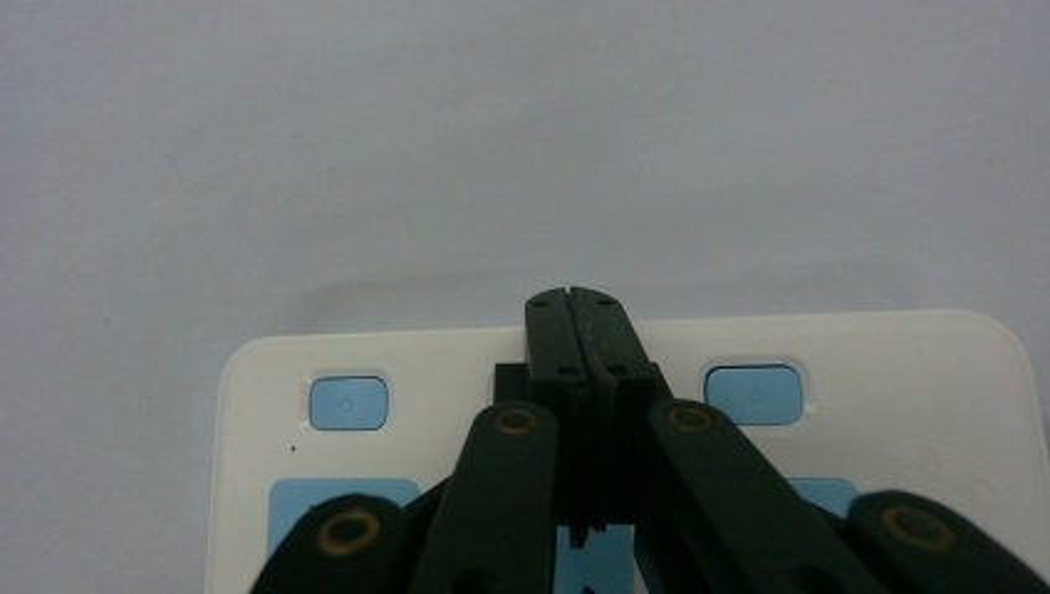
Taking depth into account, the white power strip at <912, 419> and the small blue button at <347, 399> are 112 millimeters apart.
